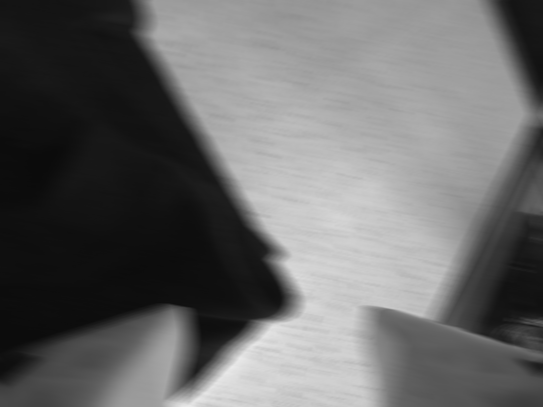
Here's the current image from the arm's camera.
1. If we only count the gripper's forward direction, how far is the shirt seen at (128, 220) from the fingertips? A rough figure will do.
6 centimeters
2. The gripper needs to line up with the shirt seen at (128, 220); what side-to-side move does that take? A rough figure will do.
7 centimeters left
